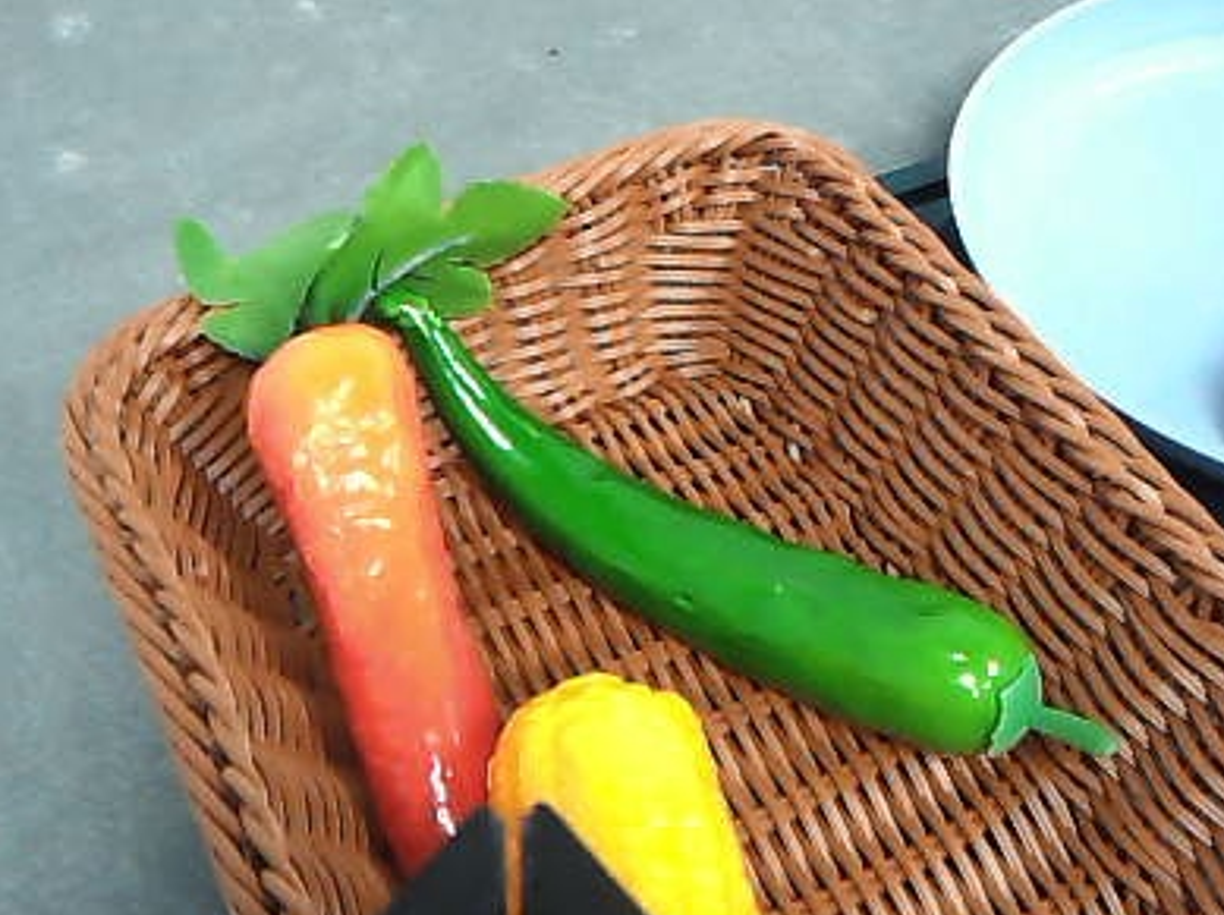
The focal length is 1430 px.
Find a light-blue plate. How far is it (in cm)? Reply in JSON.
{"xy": [1206, 152], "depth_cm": 43.1}
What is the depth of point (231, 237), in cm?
43.8
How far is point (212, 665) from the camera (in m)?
0.268
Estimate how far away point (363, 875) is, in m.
0.266
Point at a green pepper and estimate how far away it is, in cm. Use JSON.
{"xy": [914, 658], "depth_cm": 28.5}
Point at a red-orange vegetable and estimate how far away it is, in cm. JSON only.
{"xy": [335, 419], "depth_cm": 29.8}
